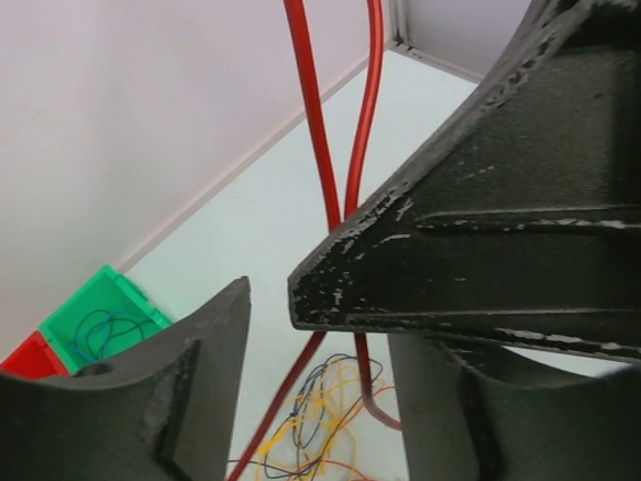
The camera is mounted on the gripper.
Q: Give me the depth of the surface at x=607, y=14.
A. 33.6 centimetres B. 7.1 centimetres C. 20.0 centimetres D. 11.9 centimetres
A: B
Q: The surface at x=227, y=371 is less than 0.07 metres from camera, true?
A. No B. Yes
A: A
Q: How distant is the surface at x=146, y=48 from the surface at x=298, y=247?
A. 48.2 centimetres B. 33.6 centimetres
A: B
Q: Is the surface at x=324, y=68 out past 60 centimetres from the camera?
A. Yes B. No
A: A
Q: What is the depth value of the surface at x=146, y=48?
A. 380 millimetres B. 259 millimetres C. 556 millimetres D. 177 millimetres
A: C
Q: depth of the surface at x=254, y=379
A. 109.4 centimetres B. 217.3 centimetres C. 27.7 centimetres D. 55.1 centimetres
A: D
